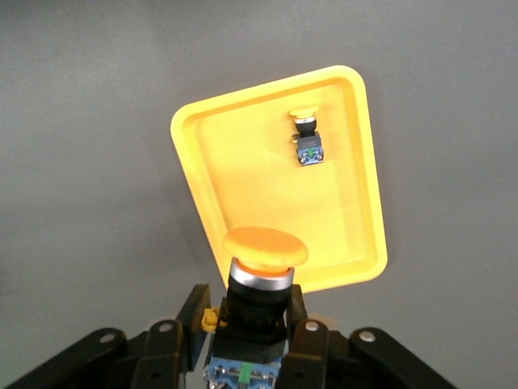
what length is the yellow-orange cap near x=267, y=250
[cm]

Around 3.8 centimetres, longest side.

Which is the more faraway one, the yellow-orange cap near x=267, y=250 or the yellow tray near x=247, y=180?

The yellow tray, by depth.

